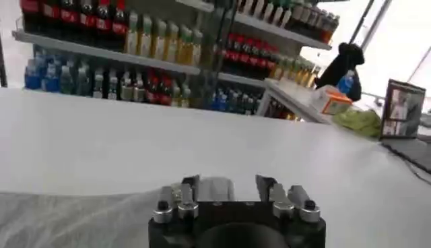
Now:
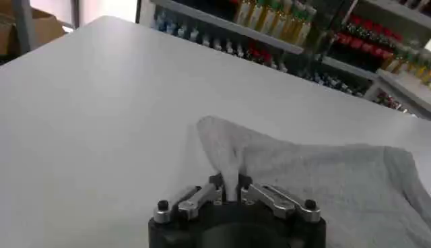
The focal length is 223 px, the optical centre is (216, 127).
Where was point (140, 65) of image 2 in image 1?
out of view
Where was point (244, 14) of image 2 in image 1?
[134, 43]
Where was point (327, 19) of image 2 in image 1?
[213, 40]
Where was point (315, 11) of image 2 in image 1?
[201, 34]
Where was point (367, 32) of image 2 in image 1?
[251, 48]
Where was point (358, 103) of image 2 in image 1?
[234, 120]
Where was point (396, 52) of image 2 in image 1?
[277, 62]
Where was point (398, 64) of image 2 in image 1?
[281, 71]
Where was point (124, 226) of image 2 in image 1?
out of view
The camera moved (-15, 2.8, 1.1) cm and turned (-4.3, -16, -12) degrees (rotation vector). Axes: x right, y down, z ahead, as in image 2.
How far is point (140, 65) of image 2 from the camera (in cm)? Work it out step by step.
In image 1: out of view, so can't triangulate
Estimated depth ≈ 37.6 cm
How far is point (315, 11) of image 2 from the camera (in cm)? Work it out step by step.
In image 1: (201, 34)
Lens distortion: small
With the camera's turn undone = (201, 34) rotated by (4.3, 16, 12) degrees = (287, 16)
Disparity in x = 287 − 315 = -28 px
Pixels from centre = 287 − 216 = 71 px
Depth = (focal length × move right − pixels from centre × move ahead) ÷ disparity = (223 × (-15) − 71 × 1.1) ÷ (-28) = (-3345 − 78.1) ÷ (-28) = -3423.1 ÷ (-28) = 122.3 cm
